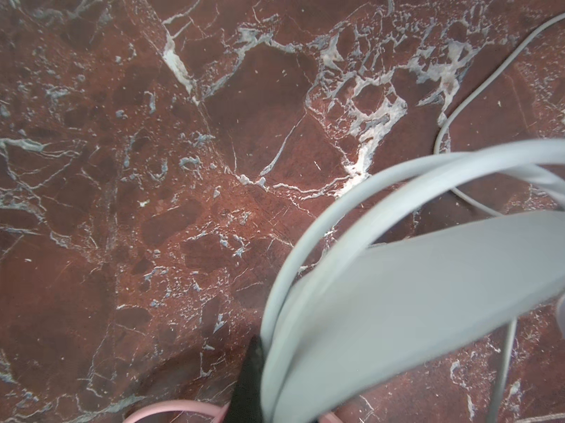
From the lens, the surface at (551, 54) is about 0.213 metres away.
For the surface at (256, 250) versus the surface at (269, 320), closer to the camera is the surface at (269, 320).
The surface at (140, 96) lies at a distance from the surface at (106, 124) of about 0.034 metres.
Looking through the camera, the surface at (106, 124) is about 0.178 metres away.
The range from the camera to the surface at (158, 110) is 0.181 metres.
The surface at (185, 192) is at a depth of 0.188 metres.
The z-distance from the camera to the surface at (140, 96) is 0.179 metres.
